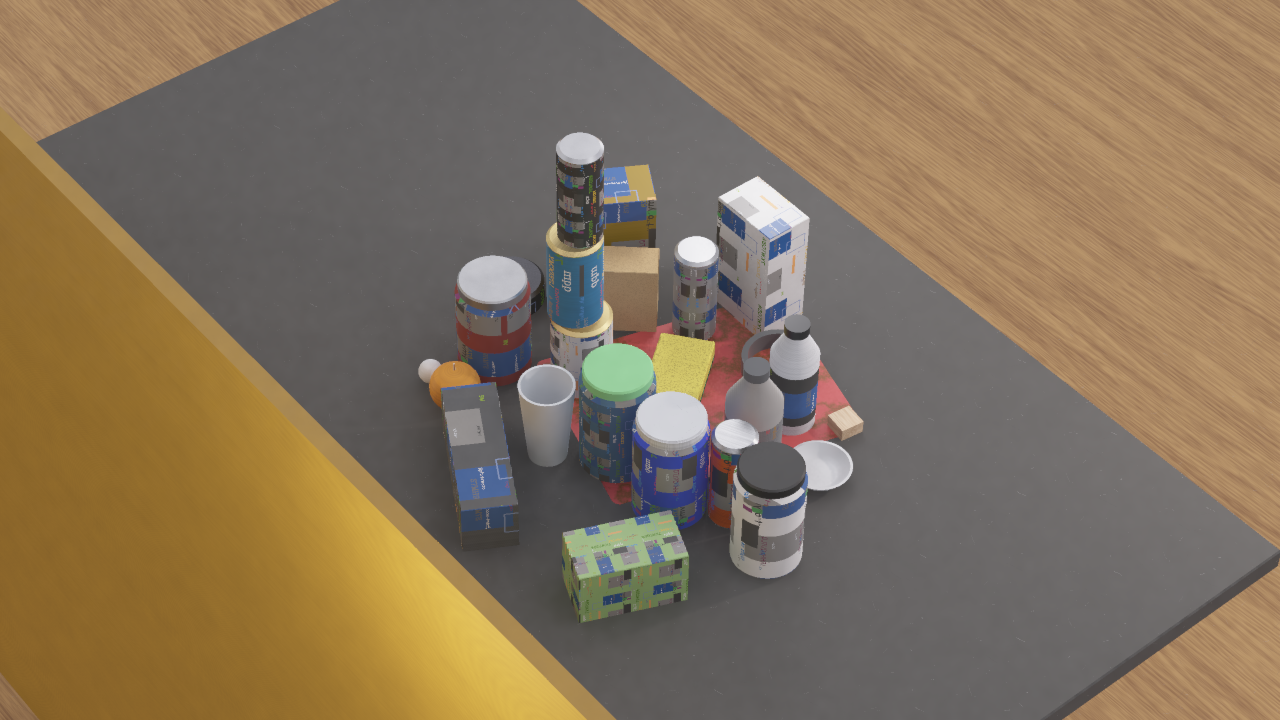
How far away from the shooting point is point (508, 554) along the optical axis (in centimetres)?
311.7

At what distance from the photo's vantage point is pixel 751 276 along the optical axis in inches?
130.31

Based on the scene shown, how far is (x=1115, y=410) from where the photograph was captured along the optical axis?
14.692 feet

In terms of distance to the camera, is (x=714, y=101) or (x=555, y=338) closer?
(x=555, y=338)

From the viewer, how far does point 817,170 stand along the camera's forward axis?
16.014 feet

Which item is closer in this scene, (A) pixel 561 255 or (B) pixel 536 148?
(A) pixel 561 255

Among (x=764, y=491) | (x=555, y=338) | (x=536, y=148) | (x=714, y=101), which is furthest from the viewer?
(x=714, y=101)

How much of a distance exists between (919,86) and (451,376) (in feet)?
6.63

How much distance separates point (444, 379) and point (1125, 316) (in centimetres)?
174.4

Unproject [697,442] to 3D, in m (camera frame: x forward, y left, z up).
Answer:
(3.055, -0.063, -0.091)

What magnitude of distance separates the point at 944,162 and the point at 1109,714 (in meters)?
1.23

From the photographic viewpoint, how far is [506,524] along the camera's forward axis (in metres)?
3.10

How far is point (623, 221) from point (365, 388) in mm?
367

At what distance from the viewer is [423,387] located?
3299 millimetres

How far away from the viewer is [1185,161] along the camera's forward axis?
4911 mm

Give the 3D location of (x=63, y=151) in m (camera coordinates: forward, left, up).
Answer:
(3.590, 0.747, 0.270)

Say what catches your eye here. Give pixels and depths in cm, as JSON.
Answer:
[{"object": "block", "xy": [845, 423], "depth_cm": 324.3}]

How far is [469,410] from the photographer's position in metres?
3.18
